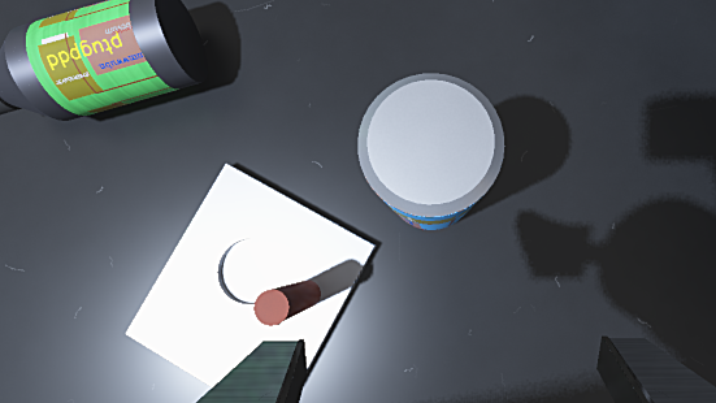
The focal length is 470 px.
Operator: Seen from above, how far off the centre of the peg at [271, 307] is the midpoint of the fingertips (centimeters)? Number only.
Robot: 8.0
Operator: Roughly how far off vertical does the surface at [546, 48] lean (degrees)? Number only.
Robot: 90
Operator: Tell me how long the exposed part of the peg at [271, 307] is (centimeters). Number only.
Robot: 6.4
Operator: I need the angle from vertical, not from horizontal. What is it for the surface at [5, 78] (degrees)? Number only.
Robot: 52
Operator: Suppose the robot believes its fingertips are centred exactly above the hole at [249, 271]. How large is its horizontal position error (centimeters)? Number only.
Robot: 11.6
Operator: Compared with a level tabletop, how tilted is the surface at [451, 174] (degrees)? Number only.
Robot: 0
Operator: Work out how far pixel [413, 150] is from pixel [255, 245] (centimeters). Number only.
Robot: 17.0
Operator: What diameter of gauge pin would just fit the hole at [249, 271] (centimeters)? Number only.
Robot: 4.0
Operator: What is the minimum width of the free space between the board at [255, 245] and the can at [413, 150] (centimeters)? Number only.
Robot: 2.3
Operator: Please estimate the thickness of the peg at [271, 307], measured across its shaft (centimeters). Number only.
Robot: 1.7
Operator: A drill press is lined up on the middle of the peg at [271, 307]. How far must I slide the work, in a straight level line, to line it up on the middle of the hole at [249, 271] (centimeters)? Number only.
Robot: 3.9
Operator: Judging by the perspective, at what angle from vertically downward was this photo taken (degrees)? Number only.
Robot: 10
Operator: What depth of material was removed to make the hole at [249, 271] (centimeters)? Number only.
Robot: 0.5
